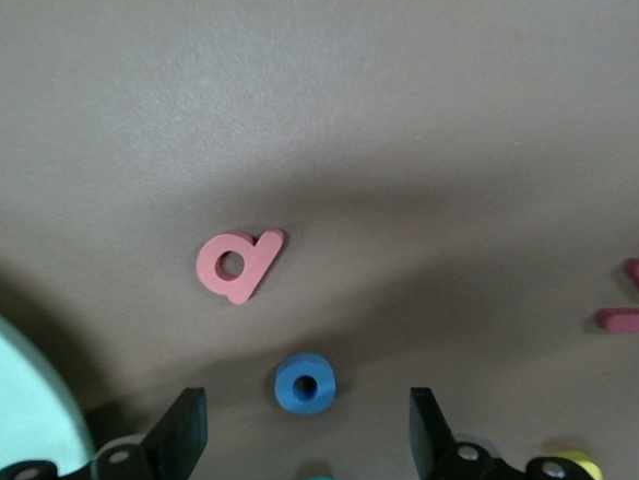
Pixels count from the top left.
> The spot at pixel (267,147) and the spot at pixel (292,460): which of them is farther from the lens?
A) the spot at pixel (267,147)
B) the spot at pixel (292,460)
B) the spot at pixel (292,460)
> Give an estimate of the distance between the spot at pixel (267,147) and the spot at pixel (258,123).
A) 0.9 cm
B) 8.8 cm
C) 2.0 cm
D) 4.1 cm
A) 0.9 cm
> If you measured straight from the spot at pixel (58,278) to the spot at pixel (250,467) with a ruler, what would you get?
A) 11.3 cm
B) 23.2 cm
A) 11.3 cm
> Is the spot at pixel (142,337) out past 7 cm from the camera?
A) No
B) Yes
B) Yes
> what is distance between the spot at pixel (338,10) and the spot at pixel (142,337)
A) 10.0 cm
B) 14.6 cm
B) 14.6 cm
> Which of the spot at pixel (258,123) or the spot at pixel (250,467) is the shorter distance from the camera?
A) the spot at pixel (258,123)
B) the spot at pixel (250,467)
A) the spot at pixel (258,123)
